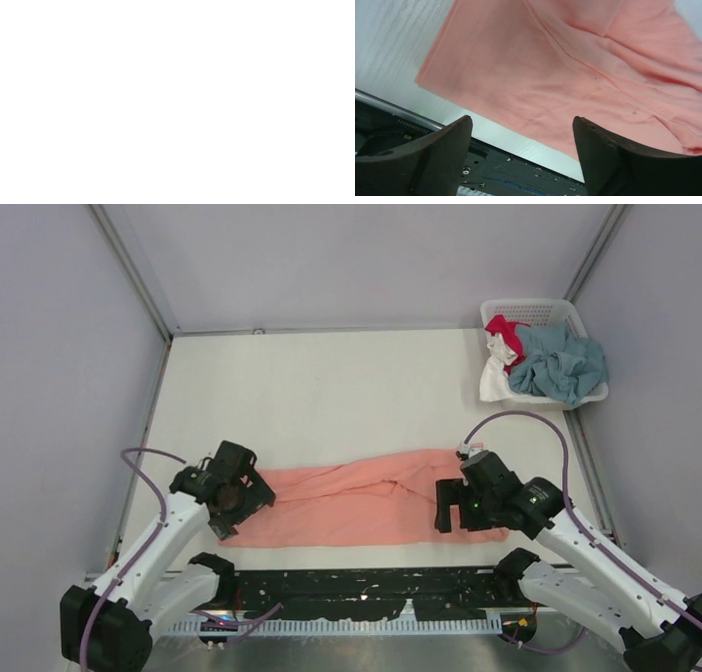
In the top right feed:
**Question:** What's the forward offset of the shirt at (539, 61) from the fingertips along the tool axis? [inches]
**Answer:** 2.3 in

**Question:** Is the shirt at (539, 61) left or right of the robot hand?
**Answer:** right

